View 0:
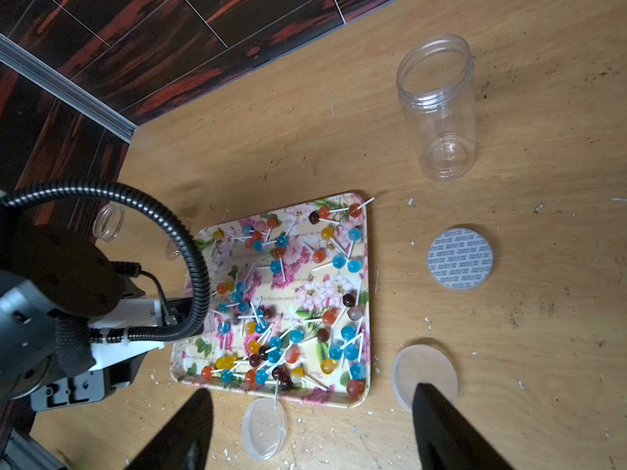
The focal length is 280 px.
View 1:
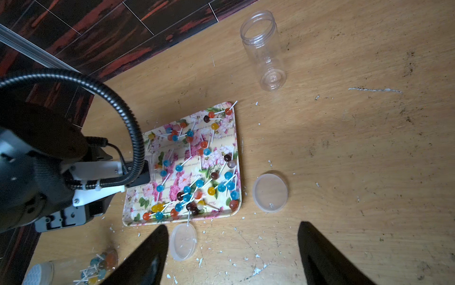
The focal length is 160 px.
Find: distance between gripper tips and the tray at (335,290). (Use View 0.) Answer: About 21.8 cm.
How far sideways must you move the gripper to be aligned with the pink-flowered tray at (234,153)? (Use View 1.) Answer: 0.6 cm right or so.
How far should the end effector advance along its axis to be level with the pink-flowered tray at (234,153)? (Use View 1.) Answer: 20.0 cm or so.
